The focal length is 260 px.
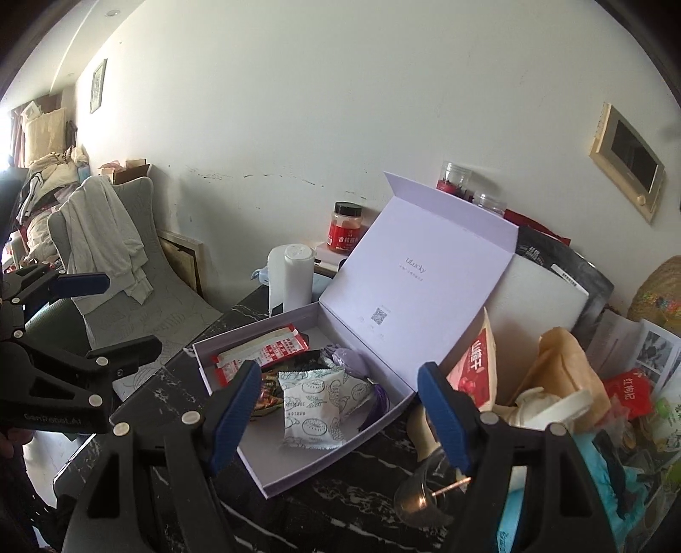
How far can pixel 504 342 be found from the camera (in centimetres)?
28.9

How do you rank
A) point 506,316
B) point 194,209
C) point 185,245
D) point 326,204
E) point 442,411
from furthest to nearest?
point 185,245 > point 194,209 > point 326,204 > point 506,316 > point 442,411

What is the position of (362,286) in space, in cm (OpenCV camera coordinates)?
(3.7, -1.3, 40.8)

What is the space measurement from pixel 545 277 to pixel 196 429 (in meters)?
0.371

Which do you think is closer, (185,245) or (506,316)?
(506,316)

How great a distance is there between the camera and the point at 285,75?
18.44 inches

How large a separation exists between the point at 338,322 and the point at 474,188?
37.9cm

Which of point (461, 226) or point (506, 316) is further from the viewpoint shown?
point (461, 226)

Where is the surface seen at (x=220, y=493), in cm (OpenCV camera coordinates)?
(-14.0, 23.6, 21.8)

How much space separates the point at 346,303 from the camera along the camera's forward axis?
41.7 cm

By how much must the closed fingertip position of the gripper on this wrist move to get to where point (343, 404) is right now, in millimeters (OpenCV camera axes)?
(4, 103, 181)

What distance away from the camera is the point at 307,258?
42.5 cm

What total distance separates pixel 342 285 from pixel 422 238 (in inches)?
5.87

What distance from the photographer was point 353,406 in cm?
31.9

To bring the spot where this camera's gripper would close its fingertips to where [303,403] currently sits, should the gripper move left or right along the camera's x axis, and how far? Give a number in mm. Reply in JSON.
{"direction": "left", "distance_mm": 42}

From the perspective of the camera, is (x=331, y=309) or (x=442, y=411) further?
(x=331, y=309)

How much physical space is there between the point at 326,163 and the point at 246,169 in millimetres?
254

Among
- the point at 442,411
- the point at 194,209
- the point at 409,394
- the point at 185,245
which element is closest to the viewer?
the point at 442,411

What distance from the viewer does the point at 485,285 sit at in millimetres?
301

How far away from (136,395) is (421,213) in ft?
1.745

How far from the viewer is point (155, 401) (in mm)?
294

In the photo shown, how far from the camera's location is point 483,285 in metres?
0.303

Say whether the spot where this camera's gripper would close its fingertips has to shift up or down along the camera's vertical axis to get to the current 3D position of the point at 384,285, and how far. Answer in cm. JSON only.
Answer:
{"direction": "up", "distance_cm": 4.9}

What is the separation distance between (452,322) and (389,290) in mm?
106

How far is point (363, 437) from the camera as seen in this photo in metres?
0.285

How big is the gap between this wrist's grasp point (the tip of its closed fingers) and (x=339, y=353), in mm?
243

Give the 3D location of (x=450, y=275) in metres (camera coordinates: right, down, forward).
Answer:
(0.152, -0.025, 0.333)
